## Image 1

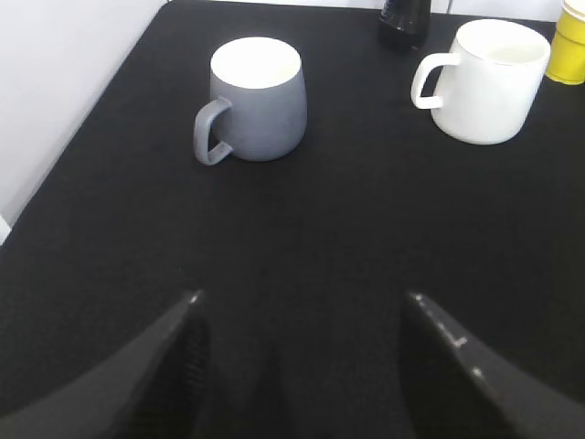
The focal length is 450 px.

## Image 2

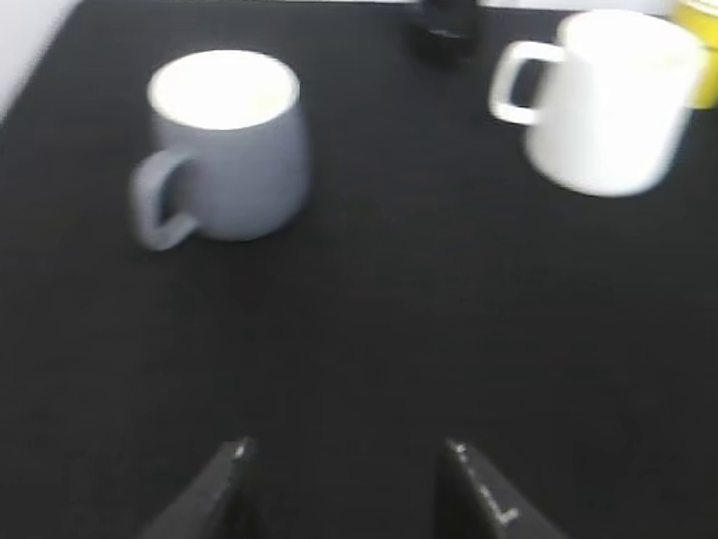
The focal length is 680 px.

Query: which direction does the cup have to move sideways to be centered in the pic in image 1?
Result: Left.
